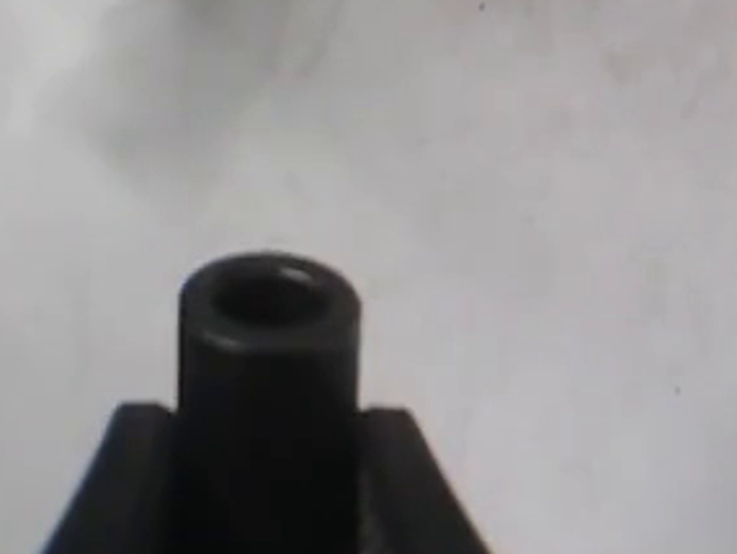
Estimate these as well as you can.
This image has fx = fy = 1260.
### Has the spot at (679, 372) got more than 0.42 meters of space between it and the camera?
no

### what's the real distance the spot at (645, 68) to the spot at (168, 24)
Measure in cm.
14.3 centimeters

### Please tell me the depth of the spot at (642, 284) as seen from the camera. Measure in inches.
12.1 inches

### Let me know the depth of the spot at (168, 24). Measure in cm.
37.2 centimeters

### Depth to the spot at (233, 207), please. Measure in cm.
36.1 centimeters

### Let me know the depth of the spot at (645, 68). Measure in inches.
12.2 inches

